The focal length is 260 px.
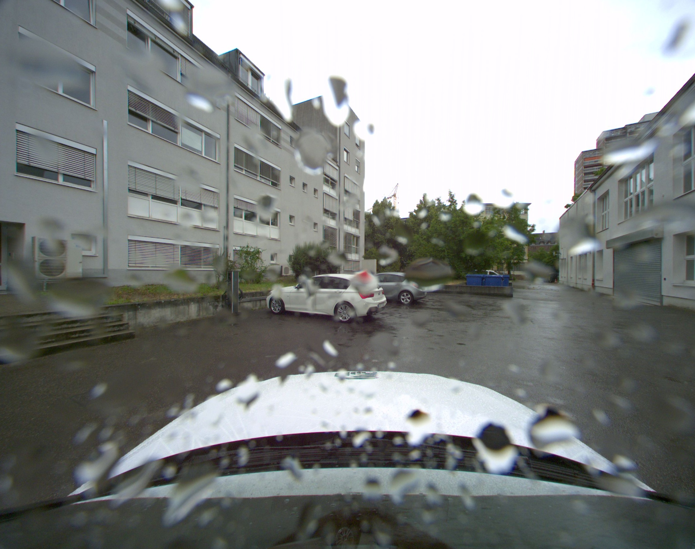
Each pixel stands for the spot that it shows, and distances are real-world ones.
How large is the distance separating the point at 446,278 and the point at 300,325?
2112 cm

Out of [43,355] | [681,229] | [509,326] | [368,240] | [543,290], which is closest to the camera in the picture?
[43,355]

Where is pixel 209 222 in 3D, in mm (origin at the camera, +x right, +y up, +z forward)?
(-7846, 2741, 14286)

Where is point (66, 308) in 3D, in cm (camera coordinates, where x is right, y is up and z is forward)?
(-585, -73, 532)

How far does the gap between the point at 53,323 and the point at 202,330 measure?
2.54 metres

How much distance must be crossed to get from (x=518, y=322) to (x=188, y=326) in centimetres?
942

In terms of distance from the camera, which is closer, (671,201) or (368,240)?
(671,201)

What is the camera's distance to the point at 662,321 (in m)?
7.89

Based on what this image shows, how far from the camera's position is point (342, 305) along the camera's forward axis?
25.6 feet

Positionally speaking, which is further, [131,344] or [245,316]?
[245,316]

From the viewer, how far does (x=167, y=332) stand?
22.5 feet

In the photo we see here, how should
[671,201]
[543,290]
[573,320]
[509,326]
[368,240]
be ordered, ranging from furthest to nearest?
[368,240]
[543,290]
[671,201]
[573,320]
[509,326]

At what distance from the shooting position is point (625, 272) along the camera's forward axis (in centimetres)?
1604

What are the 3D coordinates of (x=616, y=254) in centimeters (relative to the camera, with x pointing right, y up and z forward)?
(1752, 122, 1724)

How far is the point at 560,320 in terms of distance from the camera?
816cm

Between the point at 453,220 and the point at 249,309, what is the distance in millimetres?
21188

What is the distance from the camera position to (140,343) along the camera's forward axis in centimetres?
568

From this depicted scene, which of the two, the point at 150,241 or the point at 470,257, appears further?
the point at 470,257

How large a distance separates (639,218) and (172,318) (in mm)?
22202

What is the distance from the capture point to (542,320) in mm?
8331

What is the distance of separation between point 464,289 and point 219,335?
14075 mm

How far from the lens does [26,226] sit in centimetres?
852

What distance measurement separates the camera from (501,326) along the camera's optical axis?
7213mm
